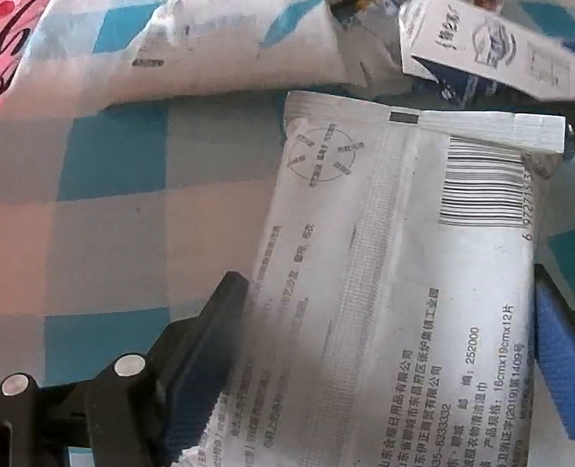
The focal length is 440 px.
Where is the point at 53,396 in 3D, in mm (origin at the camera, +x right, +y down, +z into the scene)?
(-51, 36, 79)

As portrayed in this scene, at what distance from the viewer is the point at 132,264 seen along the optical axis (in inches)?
7.11

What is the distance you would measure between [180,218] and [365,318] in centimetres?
11.0

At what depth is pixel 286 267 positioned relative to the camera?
12.7cm

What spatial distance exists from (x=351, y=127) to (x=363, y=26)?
123 millimetres

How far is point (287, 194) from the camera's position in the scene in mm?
138

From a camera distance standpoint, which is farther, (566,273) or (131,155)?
(131,155)

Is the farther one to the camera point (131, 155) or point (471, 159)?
point (131, 155)

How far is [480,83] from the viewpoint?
0.639ft

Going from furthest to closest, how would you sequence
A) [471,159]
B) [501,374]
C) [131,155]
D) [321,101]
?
[131,155], [321,101], [471,159], [501,374]

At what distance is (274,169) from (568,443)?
0.590ft

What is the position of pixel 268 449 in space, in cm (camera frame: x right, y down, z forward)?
(-0.7, 5.3, 10.0)

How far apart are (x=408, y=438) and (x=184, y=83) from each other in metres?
0.19

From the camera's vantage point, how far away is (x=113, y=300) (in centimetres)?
17.2

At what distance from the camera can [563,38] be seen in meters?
0.29

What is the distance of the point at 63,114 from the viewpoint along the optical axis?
0.22m

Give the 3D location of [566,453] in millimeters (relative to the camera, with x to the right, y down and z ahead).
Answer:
(103, 95, 134)

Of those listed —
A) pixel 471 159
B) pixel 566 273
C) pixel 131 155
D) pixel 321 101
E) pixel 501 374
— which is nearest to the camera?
pixel 501 374

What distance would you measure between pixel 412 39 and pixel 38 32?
0.871ft

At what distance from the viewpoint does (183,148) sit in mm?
214

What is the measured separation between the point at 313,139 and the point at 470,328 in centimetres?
7.9

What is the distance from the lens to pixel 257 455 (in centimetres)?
10.0

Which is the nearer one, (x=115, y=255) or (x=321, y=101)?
(x=321, y=101)
